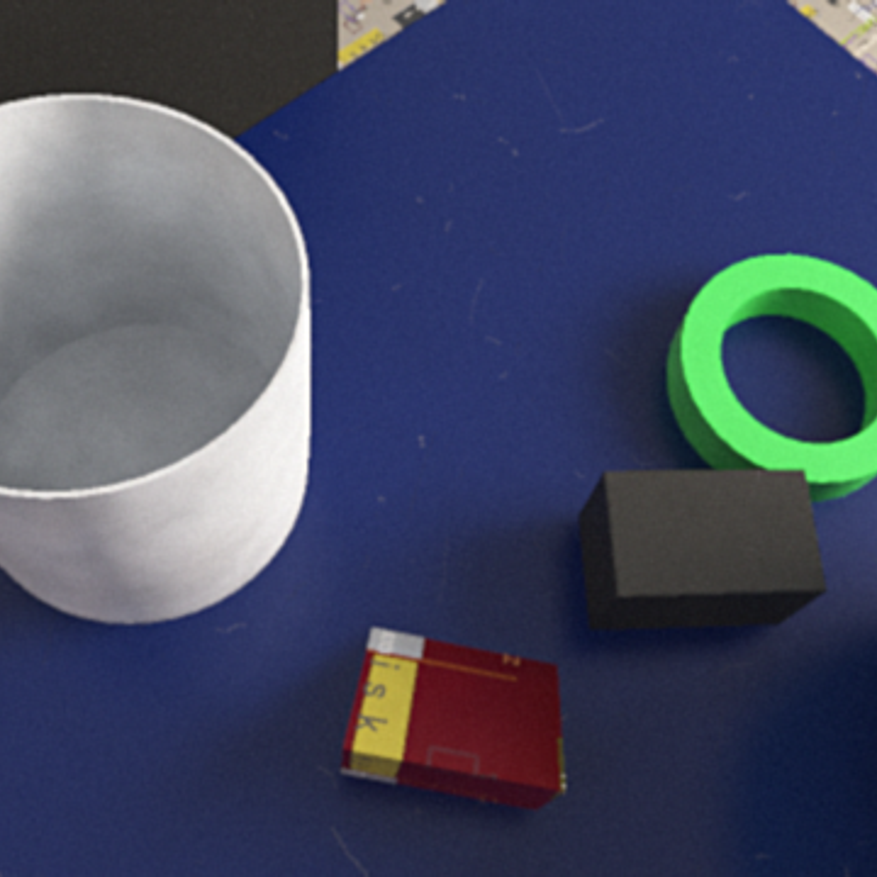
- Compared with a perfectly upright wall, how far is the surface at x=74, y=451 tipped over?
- Around 90 deg
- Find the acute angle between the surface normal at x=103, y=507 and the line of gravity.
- Around 90 deg
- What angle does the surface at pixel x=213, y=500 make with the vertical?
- Around 0 deg
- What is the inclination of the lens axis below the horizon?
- Around 66 deg
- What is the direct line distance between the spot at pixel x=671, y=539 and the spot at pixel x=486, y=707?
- Around 4 inches
